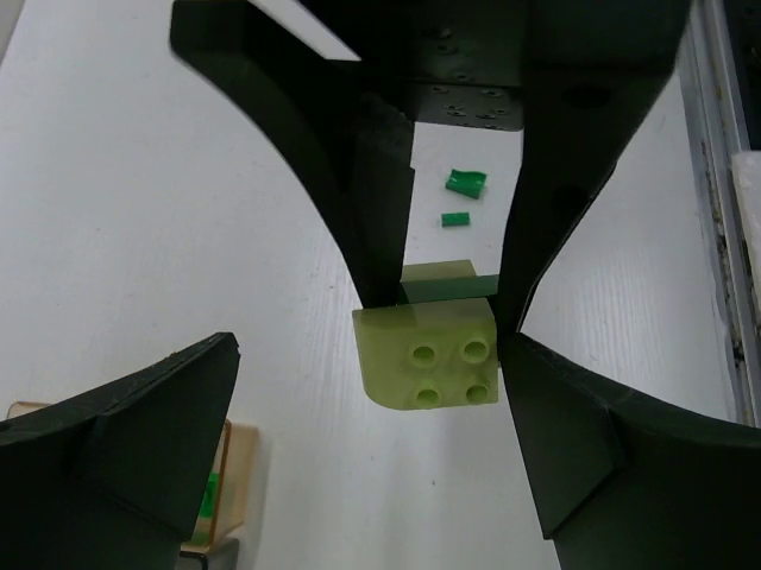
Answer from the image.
The pale yellow-green plastic brick located at (426, 353) appears at a camera distance of 15cm.
For the pale yellow-green plastic brick located at (426, 353), the width is 4cm.
